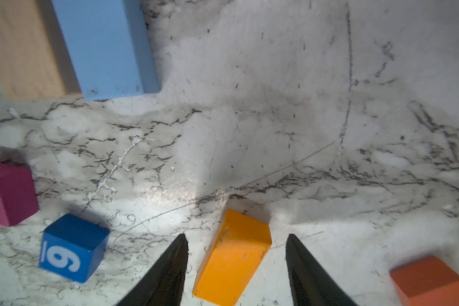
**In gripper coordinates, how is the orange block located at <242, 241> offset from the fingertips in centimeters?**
Right: 0.3cm; up: 0.2cm; forward: 0.0cm.

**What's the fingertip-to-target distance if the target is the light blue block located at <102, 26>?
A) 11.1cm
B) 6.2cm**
A)

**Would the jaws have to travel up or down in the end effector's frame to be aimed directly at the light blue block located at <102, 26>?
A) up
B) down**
A)

